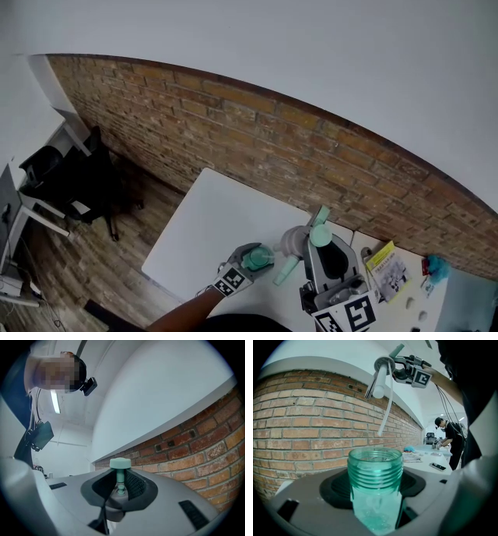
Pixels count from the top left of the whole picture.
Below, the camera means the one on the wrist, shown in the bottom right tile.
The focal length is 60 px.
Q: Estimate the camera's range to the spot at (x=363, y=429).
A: About 41.4 centimetres
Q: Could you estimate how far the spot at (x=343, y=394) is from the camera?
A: About 30.4 centimetres
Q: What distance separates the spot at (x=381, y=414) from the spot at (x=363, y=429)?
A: About 25.6 centimetres
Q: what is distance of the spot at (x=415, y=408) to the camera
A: About 87.9 centimetres
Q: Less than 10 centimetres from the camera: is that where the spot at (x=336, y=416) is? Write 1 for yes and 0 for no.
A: 0
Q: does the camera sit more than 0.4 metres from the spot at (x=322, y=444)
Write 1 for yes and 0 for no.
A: 0
